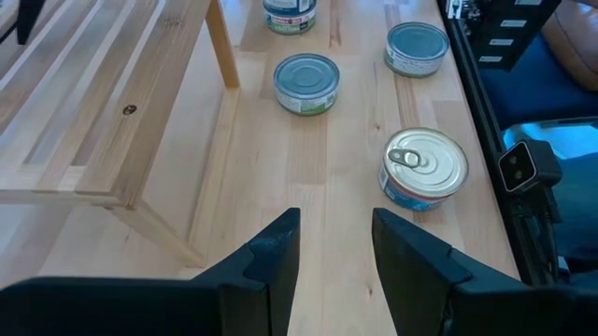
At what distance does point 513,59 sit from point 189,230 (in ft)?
2.446

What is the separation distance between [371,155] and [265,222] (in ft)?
0.487

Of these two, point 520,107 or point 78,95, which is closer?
point 78,95

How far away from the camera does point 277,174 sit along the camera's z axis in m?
0.350

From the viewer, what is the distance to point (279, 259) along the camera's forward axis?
73 mm

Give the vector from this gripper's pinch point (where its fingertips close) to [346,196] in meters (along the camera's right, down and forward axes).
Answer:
(0.039, 0.009, 0.225)

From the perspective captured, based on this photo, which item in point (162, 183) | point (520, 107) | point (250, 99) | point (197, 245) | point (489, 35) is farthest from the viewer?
point (520, 107)

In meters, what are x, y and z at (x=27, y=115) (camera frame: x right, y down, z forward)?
(-0.166, -0.034, 0.181)

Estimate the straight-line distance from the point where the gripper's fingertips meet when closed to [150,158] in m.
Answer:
0.133

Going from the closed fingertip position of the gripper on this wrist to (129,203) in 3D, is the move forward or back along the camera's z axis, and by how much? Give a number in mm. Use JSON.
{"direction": "forward", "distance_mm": 62}

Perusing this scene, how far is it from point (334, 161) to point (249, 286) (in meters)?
0.308

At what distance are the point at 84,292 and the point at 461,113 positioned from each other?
17.41 inches

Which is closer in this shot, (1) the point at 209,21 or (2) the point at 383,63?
(1) the point at 209,21

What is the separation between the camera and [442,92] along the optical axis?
41.7cm

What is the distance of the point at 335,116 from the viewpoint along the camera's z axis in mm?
396

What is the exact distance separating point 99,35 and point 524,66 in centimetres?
98.9

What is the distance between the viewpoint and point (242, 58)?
17.96 inches

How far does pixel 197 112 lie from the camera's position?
400 millimetres

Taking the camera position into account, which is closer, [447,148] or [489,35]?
[447,148]

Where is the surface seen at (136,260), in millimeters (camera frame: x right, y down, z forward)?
(-164, 90, 299)

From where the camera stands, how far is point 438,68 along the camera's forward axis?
17.39 inches

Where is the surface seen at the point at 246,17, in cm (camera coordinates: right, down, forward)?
(-9.4, -26.1, 51.2)

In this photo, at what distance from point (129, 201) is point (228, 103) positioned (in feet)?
0.850

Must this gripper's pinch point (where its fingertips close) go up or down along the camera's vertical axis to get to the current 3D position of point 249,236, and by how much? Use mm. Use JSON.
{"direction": "down", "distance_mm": 49}

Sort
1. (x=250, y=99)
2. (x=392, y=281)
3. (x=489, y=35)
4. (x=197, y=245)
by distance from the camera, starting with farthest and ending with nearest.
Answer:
1. (x=489, y=35)
2. (x=250, y=99)
3. (x=197, y=245)
4. (x=392, y=281)

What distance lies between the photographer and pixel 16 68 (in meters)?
0.204

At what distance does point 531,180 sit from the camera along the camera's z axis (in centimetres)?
29.1
